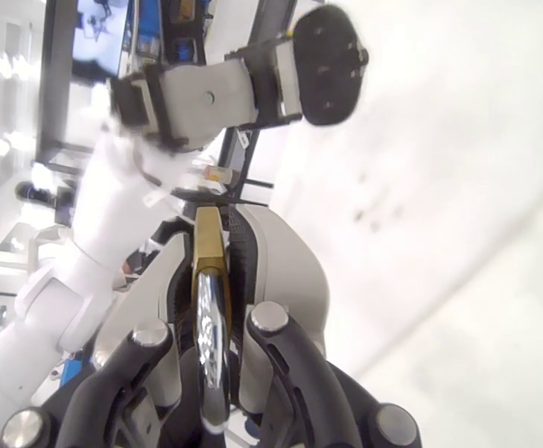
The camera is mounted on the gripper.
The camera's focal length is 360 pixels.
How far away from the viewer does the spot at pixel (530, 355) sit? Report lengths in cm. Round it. 20 cm
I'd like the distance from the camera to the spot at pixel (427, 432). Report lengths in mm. 239 mm
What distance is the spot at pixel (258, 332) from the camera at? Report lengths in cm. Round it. 8 cm
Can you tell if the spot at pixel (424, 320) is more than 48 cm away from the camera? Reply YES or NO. NO
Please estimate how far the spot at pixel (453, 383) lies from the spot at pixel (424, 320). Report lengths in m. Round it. 0.04 m
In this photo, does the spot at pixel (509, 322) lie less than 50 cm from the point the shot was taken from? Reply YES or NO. YES
